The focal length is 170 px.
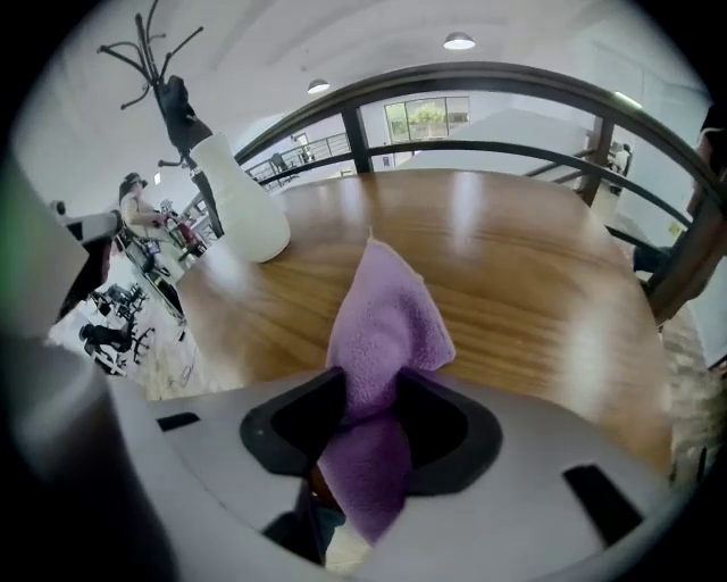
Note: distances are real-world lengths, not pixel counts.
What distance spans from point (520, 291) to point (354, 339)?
0.15m

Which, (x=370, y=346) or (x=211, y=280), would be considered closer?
(x=370, y=346)

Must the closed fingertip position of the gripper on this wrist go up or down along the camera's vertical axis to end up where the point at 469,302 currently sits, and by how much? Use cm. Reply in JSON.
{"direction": "up", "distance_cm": 3.9}

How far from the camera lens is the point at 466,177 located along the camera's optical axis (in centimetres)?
31.9

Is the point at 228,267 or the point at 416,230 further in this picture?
the point at 228,267

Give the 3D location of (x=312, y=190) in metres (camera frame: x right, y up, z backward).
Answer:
(-0.184, 0.321, -0.510)

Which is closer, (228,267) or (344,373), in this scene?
(344,373)

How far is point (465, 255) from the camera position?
0.567ft

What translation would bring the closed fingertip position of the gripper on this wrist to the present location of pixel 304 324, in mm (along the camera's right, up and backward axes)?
(-57, 16, -58)

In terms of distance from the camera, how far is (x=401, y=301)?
10.7cm

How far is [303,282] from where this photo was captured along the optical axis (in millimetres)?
207

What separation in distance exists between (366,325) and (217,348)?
21.0 cm

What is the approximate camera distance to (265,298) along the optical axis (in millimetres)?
208

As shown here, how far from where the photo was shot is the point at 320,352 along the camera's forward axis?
0.14m

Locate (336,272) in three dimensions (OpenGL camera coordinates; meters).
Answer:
(-0.038, 0.018, -0.204)

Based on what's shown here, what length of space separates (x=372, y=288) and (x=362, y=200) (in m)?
0.29

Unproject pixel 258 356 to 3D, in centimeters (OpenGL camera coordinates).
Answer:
(-11.2, -7.0, -15.0)

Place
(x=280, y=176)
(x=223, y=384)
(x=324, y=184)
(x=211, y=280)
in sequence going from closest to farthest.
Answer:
(x=223, y=384)
(x=211, y=280)
(x=324, y=184)
(x=280, y=176)

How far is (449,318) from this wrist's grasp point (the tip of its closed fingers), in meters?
0.08

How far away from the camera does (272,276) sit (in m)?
0.24

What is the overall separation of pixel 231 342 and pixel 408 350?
0.677 feet

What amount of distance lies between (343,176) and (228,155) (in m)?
0.44

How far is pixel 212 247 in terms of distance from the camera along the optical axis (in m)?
0.46

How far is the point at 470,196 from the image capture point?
0.849 ft

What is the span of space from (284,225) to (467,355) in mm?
299

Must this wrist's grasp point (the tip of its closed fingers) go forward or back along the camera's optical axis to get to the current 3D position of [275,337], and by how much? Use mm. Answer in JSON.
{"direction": "forward", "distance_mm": 56}

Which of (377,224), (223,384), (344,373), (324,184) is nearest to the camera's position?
(344,373)
